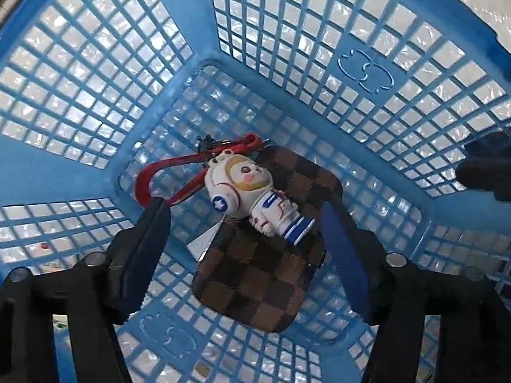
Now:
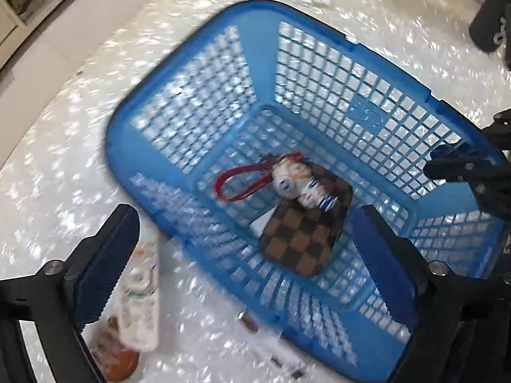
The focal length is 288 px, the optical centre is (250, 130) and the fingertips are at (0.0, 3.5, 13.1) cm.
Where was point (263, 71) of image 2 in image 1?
[192, 8]
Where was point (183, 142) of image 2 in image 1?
[81, 127]
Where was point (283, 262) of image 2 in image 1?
[230, 315]
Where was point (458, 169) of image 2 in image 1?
out of view
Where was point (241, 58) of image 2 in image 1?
out of view
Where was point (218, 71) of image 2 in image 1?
[111, 14]
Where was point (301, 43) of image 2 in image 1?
out of view
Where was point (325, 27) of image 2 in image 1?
out of view
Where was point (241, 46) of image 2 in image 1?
out of view
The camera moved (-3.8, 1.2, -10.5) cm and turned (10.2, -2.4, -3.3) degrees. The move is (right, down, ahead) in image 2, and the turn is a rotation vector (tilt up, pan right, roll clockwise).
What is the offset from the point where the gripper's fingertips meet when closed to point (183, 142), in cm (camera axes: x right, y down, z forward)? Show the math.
Same point in image 1: (81, 127)
Lens distortion: too large to triangulate
Depth ≈ 26.0 cm
Right of the camera ≈ -6.2 cm
Down from the camera ≈ 1.1 cm
From the fingertips = (right, down, depth) - fingertips = (-6.2, 1.1, 26.0) - (0.0, 3.5, 13.1) = (-6.2, -2.4, 12.9) cm
Between the fingers? no
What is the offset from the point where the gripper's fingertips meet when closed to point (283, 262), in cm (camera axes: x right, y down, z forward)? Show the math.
Same point in image 1: (230, 315)
Lens distortion: too large to triangulate
Depth ≈ 21.9 cm
Right of the camera ≈ 2.7 cm
Down from the camera ≈ 11.0 cm
From the fingertips = (right, down, depth) - fingertips = (2.7, 11.0, 21.9) - (0.0, 3.5, 13.1) = (2.7, 7.5, 8.8) cm
Between the fingers? no
